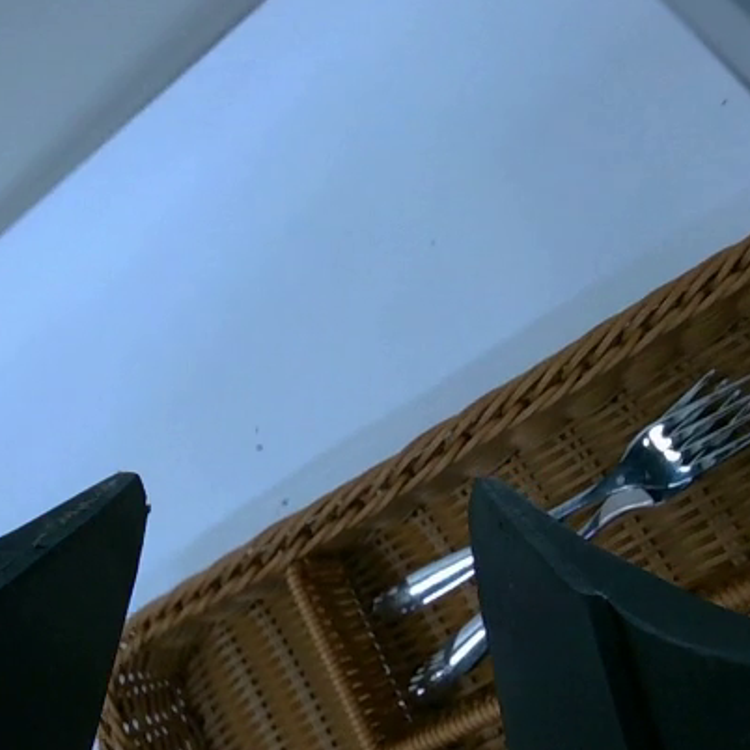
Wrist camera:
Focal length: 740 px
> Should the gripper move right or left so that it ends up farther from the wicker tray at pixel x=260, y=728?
Right
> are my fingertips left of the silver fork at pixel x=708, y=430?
Yes
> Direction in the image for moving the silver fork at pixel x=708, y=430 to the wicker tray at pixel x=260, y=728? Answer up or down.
Down
